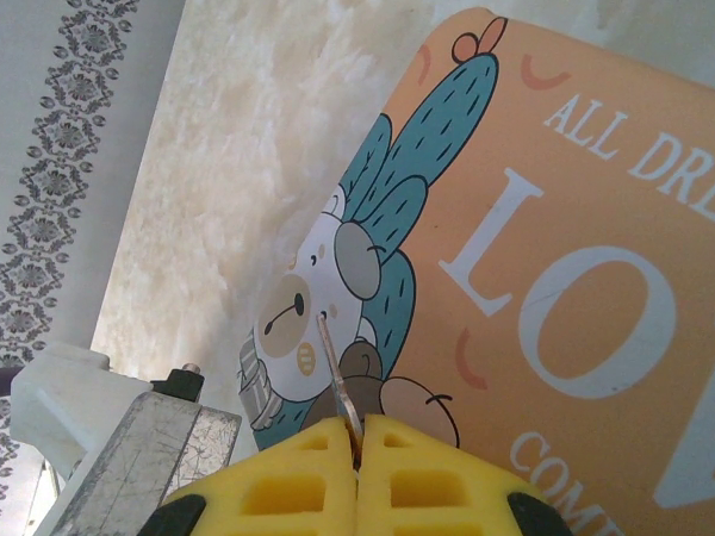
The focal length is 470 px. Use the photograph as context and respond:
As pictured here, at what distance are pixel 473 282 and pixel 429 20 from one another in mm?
181

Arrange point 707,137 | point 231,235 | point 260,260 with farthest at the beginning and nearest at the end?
point 231,235 → point 260,260 → point 707,137

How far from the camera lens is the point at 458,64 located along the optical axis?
0.104m

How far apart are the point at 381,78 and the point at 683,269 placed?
0.205 meters

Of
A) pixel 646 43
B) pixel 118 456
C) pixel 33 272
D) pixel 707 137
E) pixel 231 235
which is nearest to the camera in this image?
pixel 707 137

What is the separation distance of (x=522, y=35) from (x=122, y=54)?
2.021 ft

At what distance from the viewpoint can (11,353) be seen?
0.576 metres

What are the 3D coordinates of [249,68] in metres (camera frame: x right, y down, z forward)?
(-0.085, -0.157, 0.366)

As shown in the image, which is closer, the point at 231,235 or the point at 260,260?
the point at 260,260

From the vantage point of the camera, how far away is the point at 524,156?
0.086 meters

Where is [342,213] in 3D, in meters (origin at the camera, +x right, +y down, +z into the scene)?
(-0.004, -0.014, 0.124)

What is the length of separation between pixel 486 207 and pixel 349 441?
0.050m

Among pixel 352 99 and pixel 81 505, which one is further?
pixel 352 99

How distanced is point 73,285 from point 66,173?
5.65 inches

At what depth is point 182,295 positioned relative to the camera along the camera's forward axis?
15.02 inches

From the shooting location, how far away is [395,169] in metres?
0.112

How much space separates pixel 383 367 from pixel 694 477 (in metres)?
0.057

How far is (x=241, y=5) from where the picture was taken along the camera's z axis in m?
0.404

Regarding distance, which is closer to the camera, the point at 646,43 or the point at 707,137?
the point at 707,137

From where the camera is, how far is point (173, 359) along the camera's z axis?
373 millimetres

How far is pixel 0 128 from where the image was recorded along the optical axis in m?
0.516

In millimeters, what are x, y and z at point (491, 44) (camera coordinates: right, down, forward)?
(28, -47, 98)

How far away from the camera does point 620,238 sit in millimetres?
71
